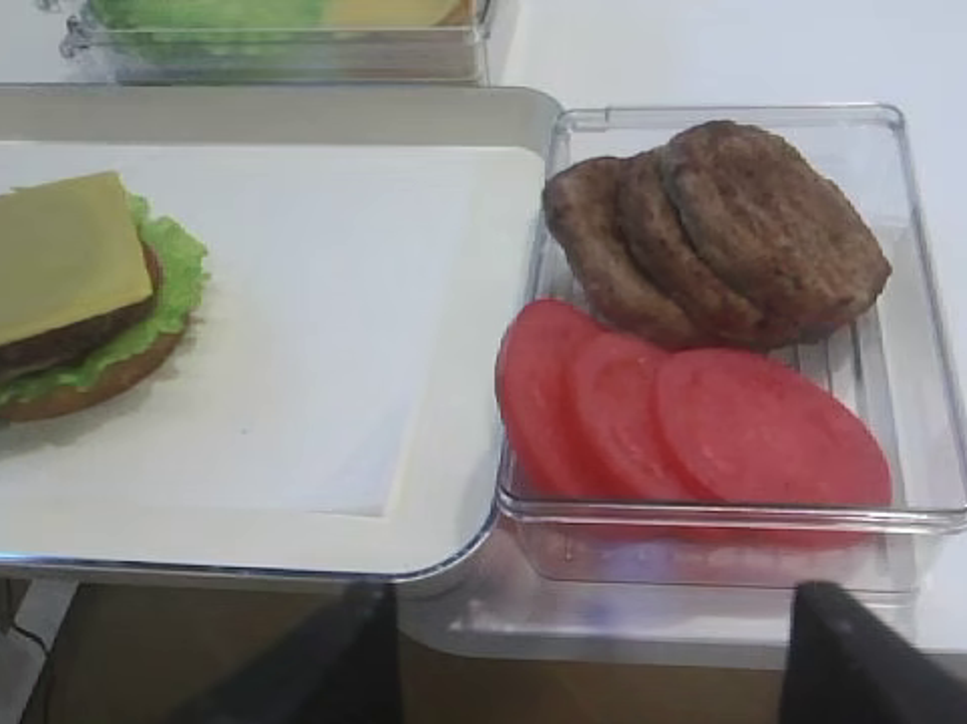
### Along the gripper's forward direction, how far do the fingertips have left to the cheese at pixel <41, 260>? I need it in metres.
About 0.265 m.

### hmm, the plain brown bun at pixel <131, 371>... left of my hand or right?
Left.

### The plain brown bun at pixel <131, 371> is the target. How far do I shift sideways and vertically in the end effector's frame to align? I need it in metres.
Left by 0.171 m and down by 0.039 m.

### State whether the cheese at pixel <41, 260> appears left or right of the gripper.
Left.

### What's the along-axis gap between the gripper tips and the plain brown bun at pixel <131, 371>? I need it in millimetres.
About 251 mm.

